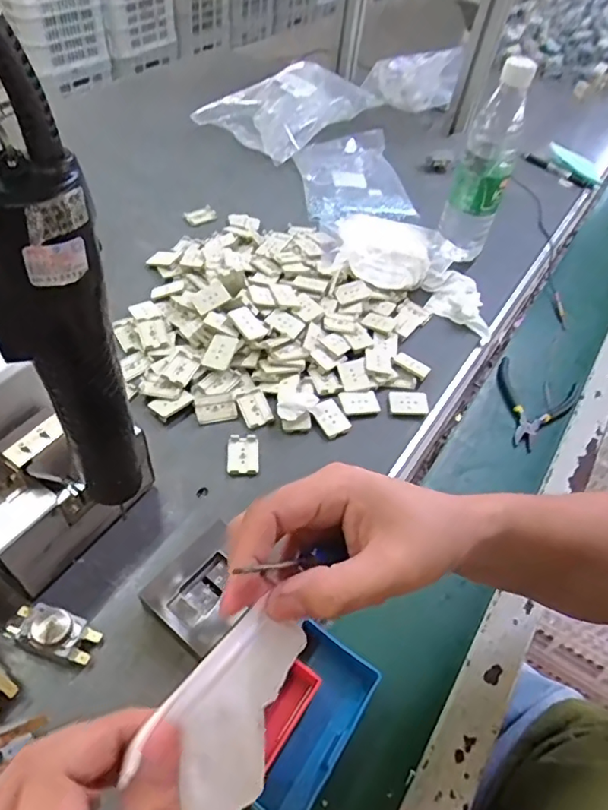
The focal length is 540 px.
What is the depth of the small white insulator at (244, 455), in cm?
48.4
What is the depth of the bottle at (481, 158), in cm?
65.8
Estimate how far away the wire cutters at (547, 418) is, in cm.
60.6
